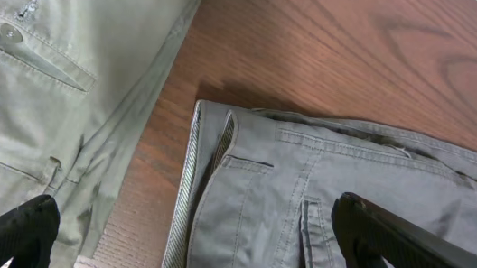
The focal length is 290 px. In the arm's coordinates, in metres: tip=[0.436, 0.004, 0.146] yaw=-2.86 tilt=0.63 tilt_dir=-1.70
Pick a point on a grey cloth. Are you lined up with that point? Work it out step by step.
Grey cloth: pixel (291, 159)
Where the gripper would land if lowered straight down: (144, 166)
Offset right in the picture ≈ 0.128 m
Offset up in the picture ≈ 0.006 m
Picture right, in the arm's axes = (cos(yaw), sin(yaw)) = (cos(-2.86), sin(-2.86)) = (-0.961, -0.278)
Picture up, in the arm's axes = (-sin(yaw), cos(yaw)) = (0.278, -0.961)
Move = offset right × picture right + offset up × picture up = 0.128 × (-0.961, -0.278) + 0.006 × (0.278, -0.961) = (-0.121, -0.041) m
Target = tip + move = (0.436, 0.004) + (-0.121, -0.041) = (0.315, -0.037) m
Length of the move = √((-0.121)² + (-0.041)²) = 0.128 m
Lined up (within 0.02 m)? 0.128 ≥ 0.02, so no
